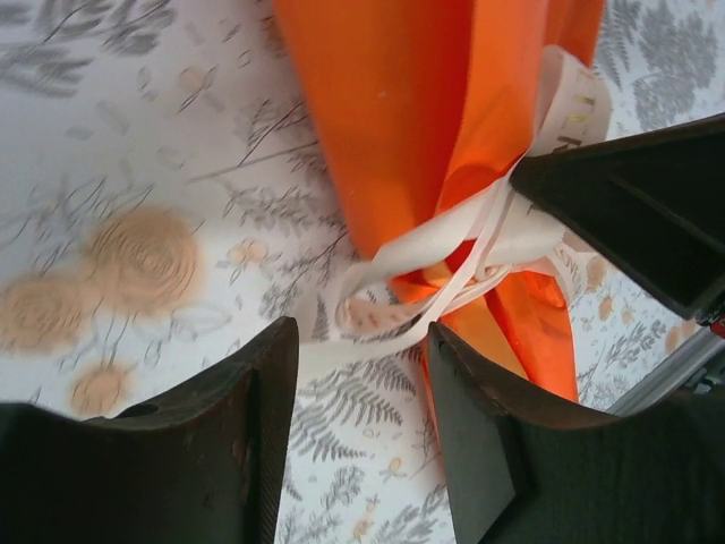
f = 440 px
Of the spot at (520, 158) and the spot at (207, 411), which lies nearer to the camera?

the spot at (207, 411)

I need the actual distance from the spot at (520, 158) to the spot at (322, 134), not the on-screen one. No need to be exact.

about 79 mm

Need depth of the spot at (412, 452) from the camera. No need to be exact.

about 280 mm

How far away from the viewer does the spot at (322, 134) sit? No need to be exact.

about 181 mm

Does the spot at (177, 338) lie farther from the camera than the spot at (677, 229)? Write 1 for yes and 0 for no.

1

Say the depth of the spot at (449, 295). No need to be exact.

about 185 mm

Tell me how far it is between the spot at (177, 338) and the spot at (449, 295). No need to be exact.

about 119 mm

